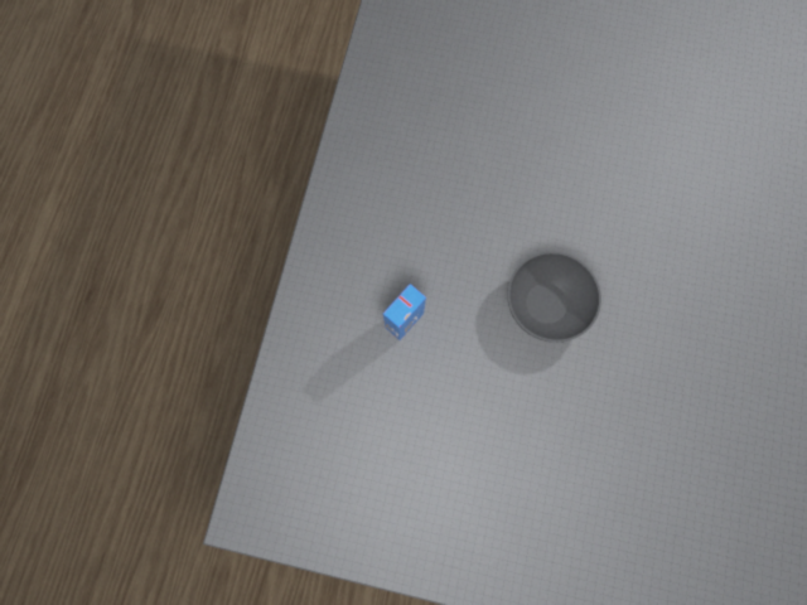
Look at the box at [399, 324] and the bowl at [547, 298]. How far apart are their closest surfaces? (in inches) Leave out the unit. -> 4
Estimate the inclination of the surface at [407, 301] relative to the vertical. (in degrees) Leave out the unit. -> 90
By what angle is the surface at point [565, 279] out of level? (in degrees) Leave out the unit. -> 40
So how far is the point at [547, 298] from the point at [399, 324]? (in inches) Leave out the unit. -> 8
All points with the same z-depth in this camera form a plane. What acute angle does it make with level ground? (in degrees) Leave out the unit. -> 13
